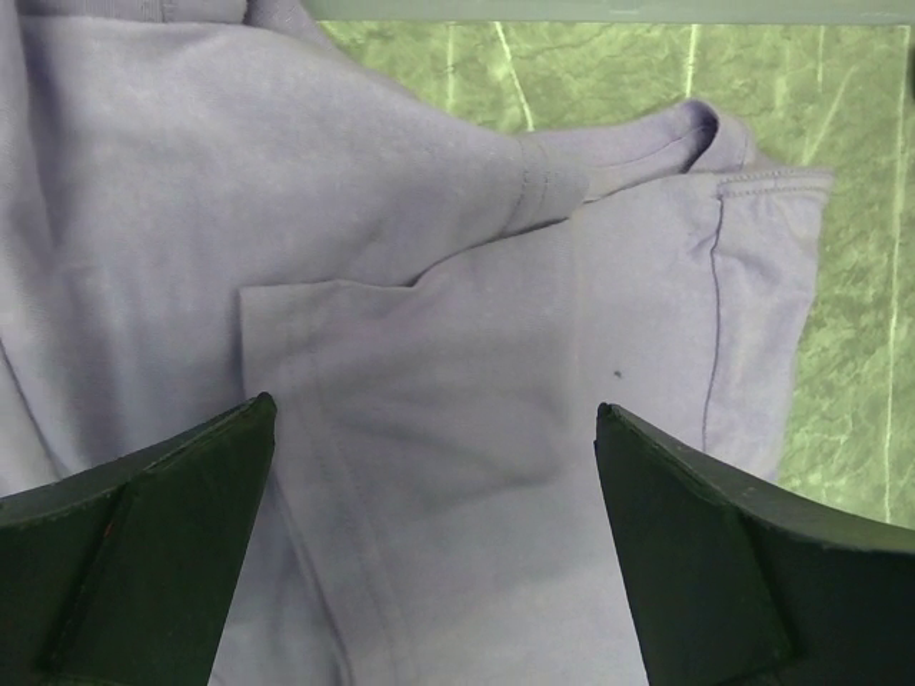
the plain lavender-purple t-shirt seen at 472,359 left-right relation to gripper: right
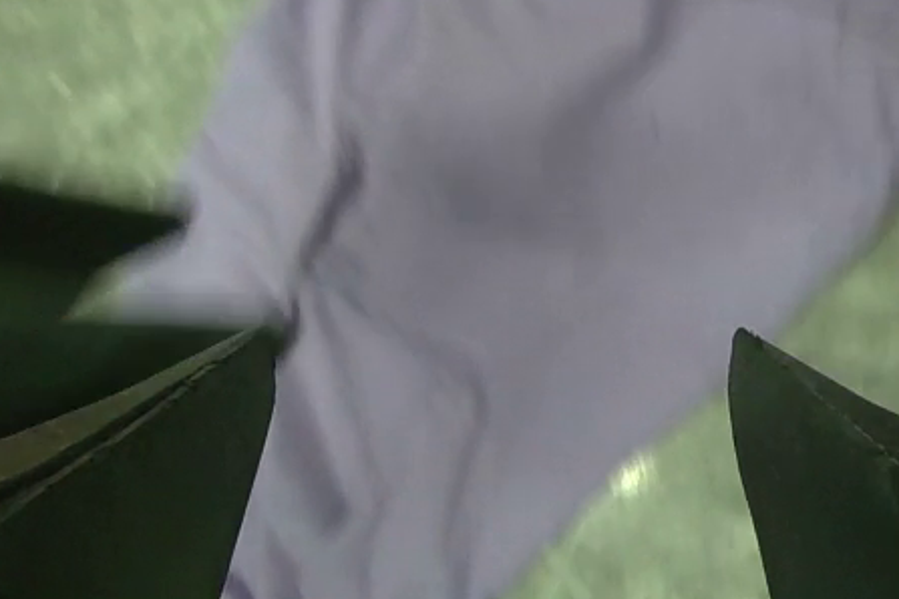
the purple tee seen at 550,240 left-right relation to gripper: right
